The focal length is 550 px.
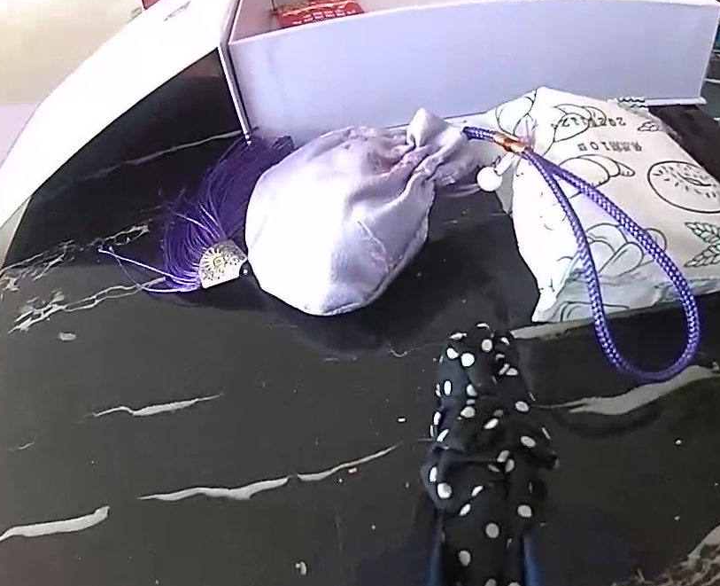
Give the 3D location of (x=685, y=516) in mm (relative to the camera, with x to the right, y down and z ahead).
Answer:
(81, 56, 111)

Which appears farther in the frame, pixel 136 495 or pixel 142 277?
pixel 142 277

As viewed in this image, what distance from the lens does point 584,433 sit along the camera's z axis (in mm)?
132

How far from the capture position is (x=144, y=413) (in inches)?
6.33

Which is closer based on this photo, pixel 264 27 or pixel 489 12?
pixel 489 12

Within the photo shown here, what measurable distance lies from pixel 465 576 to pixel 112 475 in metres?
0.11

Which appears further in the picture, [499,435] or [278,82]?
[278,82]

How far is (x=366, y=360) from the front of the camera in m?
0.16

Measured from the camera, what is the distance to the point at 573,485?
12.3 centimetres

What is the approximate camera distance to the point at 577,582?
0.250 feet

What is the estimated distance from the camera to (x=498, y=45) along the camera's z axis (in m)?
0.21

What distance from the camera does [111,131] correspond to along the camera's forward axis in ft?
0.96

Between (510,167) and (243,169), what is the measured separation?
11.0cm

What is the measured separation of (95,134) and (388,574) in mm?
208

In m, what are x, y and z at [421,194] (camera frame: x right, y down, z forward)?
(0.017, -0.029, 0.160)

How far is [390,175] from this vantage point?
0.515 feet

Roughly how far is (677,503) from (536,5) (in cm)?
19.1

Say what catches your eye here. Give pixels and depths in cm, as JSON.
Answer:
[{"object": "white printed sachet", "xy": [631, 208], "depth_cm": 12.9}, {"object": "open white box", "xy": [471, 47], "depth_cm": 20.7}, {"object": "lilac satin pouch", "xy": [348, 224], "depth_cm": 15.4}, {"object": "black polka-dot fabric roll", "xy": [484, 500], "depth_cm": 10.2}, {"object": "black marble table", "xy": [151, 464], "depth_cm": 14.8}]
